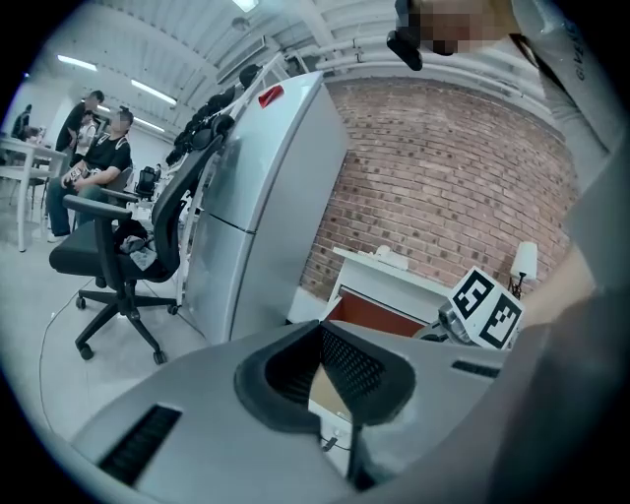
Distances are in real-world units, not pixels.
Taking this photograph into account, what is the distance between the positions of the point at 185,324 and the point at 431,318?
115.1 centimetres

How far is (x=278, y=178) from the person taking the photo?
548mm

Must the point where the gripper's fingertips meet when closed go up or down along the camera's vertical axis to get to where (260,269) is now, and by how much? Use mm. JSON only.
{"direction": "down", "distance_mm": 34}

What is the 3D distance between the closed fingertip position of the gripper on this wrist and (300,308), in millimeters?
1006

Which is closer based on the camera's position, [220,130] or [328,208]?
[220,130]

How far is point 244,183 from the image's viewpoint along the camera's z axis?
540 millimetres

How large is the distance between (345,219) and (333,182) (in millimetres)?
257

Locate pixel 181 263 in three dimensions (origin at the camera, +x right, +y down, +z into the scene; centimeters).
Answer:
(-82.4, 8.2, 72.2)

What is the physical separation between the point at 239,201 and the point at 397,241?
0.840 meters

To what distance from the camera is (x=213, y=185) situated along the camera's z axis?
0.681 m

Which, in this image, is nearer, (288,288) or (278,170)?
(278,170)

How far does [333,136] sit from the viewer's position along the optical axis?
0.737 metres

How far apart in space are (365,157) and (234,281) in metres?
1.108

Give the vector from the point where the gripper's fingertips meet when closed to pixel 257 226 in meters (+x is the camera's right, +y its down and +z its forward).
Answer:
(-0.239, -0.144, 0.446)

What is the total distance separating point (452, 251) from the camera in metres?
0.661

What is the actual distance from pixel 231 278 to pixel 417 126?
4.856ft

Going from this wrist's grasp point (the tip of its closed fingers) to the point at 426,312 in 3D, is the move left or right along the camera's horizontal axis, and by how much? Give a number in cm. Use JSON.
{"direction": "right", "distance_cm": 24.9}

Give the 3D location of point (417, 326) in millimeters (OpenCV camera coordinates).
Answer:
(252, 190, 303)

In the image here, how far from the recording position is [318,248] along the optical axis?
1037mm

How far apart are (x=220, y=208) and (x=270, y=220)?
26.7 cm

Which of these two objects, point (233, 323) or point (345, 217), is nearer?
point (233, 323)

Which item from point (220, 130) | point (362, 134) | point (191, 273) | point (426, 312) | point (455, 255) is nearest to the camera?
point (426, 312)

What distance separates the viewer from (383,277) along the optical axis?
1.112 feet

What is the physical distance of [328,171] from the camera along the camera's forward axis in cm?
83.5

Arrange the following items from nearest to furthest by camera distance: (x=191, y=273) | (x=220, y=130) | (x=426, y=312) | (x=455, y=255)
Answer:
(x=426, y=312) → (x=220, y=130) → (x=455, y=255) → (x=191, y=273)

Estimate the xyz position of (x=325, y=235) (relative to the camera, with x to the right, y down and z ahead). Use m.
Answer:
(0.062, -0.099, 1.022)

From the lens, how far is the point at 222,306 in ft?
1.809
